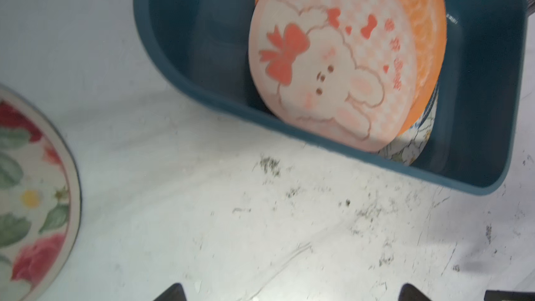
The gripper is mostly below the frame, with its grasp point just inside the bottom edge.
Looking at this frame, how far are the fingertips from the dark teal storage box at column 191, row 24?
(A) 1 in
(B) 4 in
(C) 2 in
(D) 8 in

D

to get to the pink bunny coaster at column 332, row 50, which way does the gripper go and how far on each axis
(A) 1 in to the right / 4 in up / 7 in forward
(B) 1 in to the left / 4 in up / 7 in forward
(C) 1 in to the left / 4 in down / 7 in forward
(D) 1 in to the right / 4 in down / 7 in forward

A

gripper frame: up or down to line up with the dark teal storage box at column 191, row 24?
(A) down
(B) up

B

